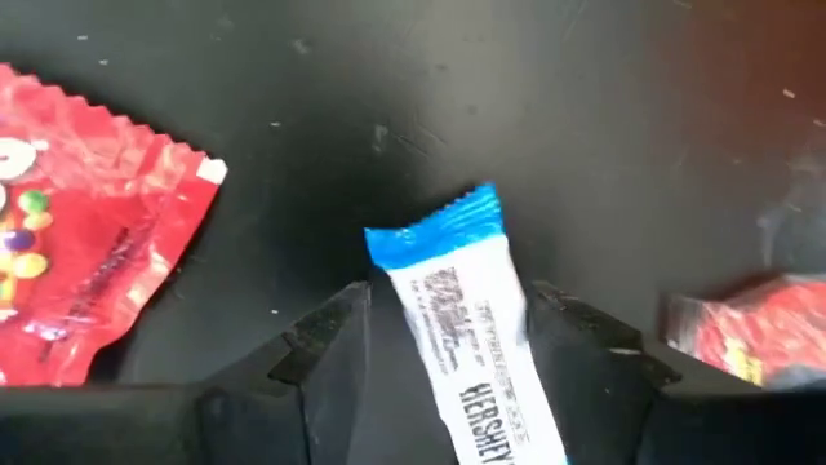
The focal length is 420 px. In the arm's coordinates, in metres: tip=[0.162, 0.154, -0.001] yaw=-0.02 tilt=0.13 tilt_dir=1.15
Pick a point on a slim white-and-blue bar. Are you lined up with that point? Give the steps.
Slim white-and-blue bar: at (467, 339)
Going straight down, the gripper lands at: (452, 300)
Error right in the image ≈ 0.003 m
Error up in the image ≈ -0.007 m
Image right, in the arm's axes = (cos(yaw), sin(yaw)) = (cos(-0.02), sin(-0.02)) = (1.000, -0.020)
Image up, in the arm's axes = (-sin(yaw), cos(yaw)) = (0.020, 1.000)
Move = error right × image right + error up × image up = 0.003 × (1.000, -0.020) + (-0.007) × (0.020, 1.000) = (0.003, -0.007) m
New position = tip + move = (0.162, 0.154) + (0.003, -0.007) = (0.165, 0.147) m
Length of the move = √(0.003² + (-0.007)²) = 0.008 m
Lined up (within 0.02 m)? 0.008 < 0.02, so yes
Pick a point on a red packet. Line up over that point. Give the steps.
Red packet: at (78, 246)
Going straight down, the gripper lands at: (452, 300)
Error right in the image ≈ -0.081 m
Error up in the image ≈ 0.019 m
Image right, in the arm's axes = (cos(yaw), sin(yaw)) = (cos(-0.02), sin(-0.02)) = (1.000, -0.020)
Image up, in the arm's axes = (-sin(yaw), cos(yaw)) = (0.020, 1.000)
Move = error right × image right + error up × image up = -0.081 × (1.000, -0.020) + 0.019 × (0.020, 1.000) = (-0.081, 0.021) m
New position = tip + move = (0.162, 0.154) + (-0.081, 0.021) = (0.081, 0.175) m
Length of the move = √((-0.081)² + 0.021²) = 0.084 m
Already lined up (within 0.02 m)? 0.084 ≥ 0.02, so no
